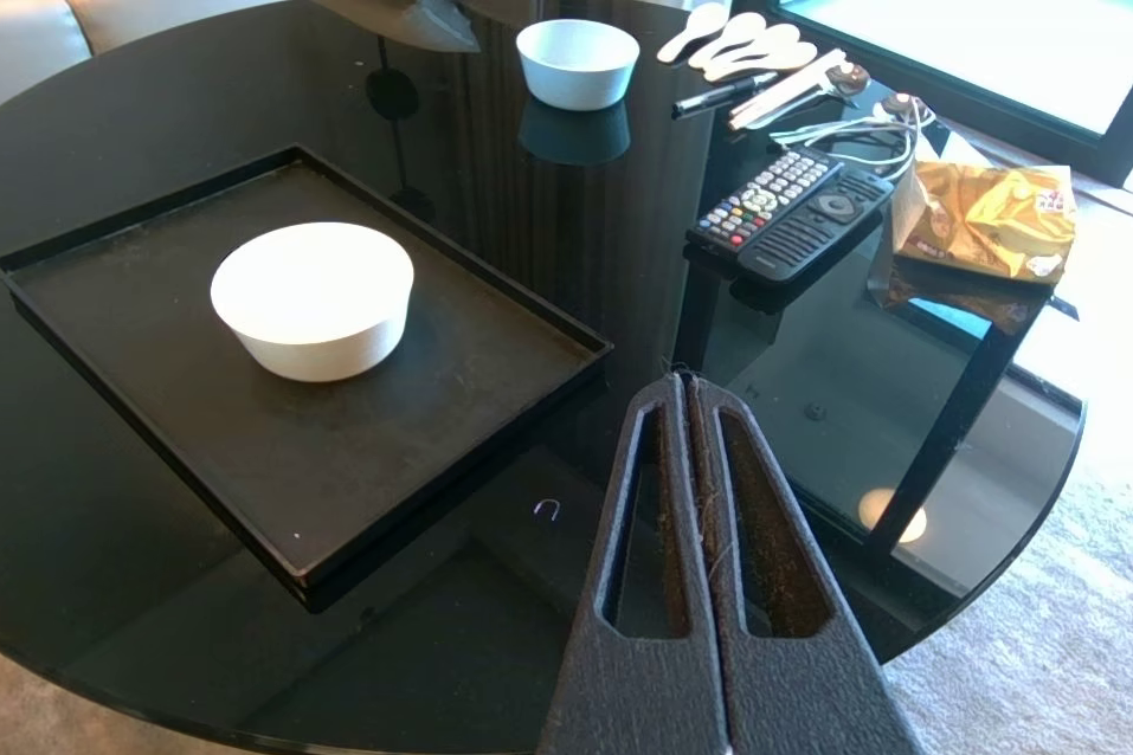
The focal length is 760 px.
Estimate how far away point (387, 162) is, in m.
0.67
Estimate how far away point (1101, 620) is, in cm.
95.7
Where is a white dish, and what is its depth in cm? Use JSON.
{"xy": [310, 291], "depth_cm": 48.5}
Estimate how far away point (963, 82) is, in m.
1.75
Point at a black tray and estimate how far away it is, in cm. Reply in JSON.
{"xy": [310, 459], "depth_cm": 44.6}
